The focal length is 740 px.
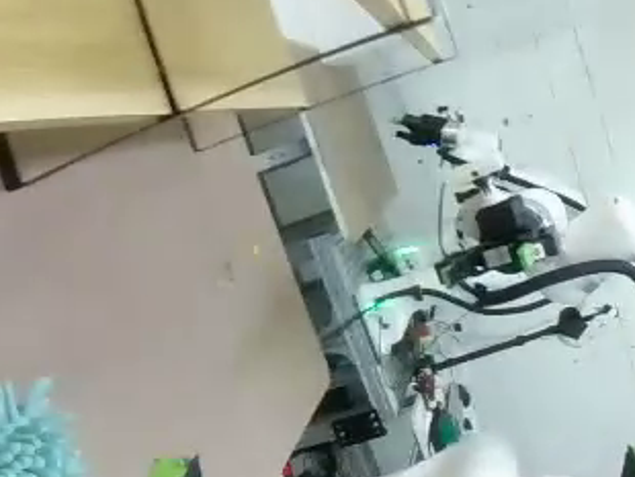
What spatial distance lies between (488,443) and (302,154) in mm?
1240

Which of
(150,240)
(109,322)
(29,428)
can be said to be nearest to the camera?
(29,428)

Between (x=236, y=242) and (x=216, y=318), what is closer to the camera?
(x=216, y=318)

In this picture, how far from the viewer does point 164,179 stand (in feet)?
2.817

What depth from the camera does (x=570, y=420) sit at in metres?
3.562

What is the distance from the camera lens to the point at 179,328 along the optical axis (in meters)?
0.777

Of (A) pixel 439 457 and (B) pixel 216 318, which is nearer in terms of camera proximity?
(B) pixel 216 318

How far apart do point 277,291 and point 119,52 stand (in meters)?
0.659

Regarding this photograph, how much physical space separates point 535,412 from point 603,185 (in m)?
1.209

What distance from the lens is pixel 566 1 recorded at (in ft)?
11.131

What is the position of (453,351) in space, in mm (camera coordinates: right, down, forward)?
(553, 460, 2977)

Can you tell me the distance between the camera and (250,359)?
926mm

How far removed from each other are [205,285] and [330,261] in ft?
4.085

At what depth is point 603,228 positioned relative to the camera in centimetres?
90.3

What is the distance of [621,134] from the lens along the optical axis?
3.462 m

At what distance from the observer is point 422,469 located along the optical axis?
103.2 centimetres

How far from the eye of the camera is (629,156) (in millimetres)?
3476

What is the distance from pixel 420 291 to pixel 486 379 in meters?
1.624

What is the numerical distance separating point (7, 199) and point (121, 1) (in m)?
0.186

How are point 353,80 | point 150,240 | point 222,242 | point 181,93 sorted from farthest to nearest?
point 353,80 → point 222,242 → point 150,240 → point 181,93

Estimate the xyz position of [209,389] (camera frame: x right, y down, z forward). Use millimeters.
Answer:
(-119, 164, 795)

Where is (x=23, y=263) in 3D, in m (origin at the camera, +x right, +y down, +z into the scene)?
(-0.234, 0.017, 0.559)

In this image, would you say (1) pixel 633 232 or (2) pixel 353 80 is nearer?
(1) pixel 633 232
